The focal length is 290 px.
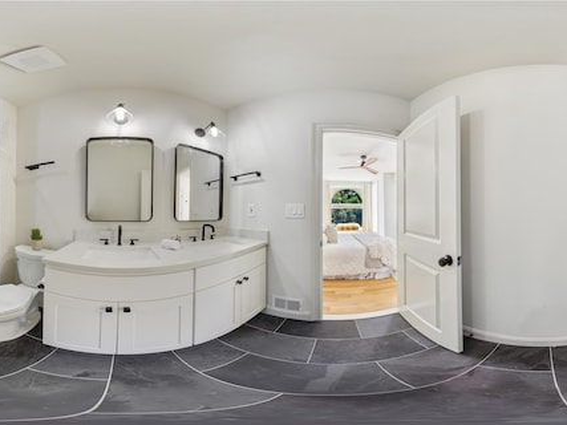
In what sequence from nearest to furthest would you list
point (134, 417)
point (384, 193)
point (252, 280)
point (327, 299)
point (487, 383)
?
point (134, 417) < point (487, 383) < point (252, 280) < point (327, 299) < point (384, 193)

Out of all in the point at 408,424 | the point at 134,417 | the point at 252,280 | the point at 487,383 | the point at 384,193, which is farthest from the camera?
the point at 384,193

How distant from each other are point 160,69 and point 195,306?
4.51ft

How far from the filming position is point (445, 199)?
6.78 ft

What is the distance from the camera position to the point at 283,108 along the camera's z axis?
2311 mm

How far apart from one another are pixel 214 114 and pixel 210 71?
43 cm

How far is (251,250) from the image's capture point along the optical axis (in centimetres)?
220

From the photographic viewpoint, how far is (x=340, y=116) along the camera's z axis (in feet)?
7.56

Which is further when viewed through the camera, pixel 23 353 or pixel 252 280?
pixel 252 280

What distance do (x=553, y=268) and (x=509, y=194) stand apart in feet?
1.84

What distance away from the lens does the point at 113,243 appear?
5.36ft

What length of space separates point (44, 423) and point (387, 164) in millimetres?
5909

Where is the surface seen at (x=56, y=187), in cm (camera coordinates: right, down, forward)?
(-121, -13, 137)

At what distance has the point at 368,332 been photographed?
200cm

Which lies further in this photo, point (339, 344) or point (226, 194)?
point (226, 194)

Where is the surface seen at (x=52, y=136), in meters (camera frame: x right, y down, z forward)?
(-1.22, -0.40, 1.35)

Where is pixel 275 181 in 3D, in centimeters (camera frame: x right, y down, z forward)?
(-9, -25, 236)

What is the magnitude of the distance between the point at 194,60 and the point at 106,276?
4.22 ft

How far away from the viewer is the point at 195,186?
6.77 feet

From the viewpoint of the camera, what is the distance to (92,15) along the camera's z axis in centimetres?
119

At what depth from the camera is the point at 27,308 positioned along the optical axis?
144 centimetres

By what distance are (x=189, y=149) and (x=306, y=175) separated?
0.91 meters

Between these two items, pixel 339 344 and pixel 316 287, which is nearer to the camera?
pixel 339 344
